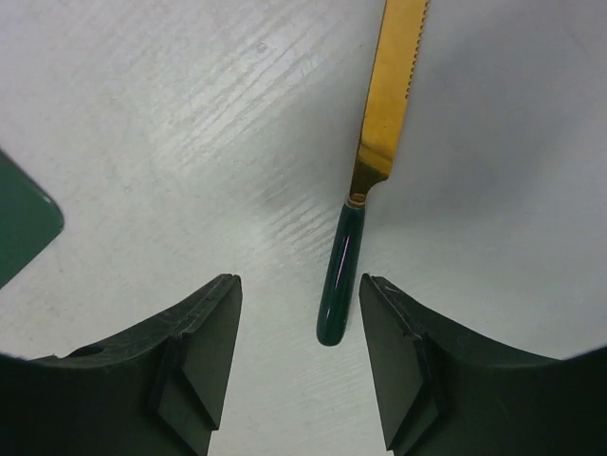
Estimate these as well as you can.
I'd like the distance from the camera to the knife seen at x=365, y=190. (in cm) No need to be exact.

16 centimeters.

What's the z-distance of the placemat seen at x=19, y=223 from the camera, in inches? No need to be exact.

8 inches.

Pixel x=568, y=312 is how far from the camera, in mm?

174 millimeters.

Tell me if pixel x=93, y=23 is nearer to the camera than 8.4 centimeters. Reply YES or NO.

NO.

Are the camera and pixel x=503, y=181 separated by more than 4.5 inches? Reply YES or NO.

YES.

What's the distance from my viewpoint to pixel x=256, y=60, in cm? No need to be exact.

15 centimeters.

